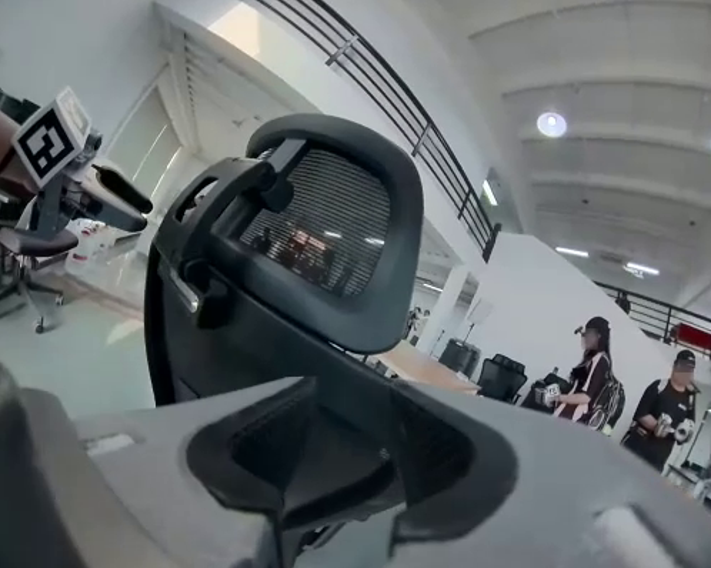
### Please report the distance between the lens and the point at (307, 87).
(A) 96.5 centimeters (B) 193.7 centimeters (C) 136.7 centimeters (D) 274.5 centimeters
(C)

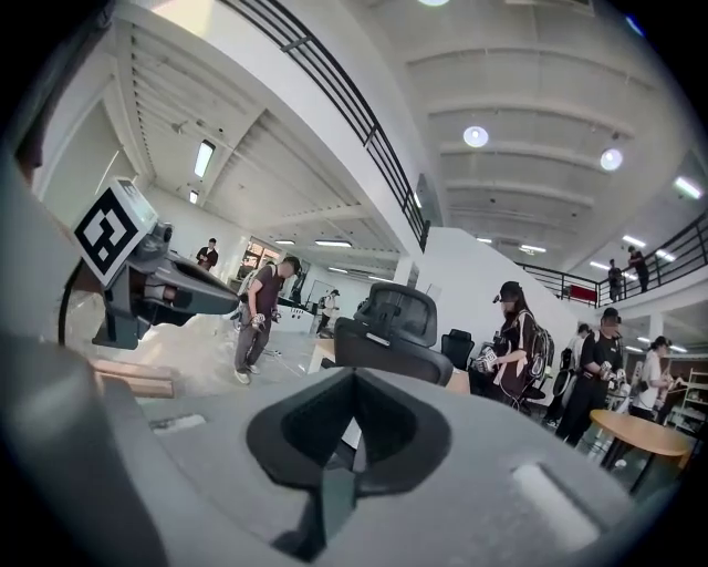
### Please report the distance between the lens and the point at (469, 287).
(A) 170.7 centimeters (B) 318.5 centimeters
(B)

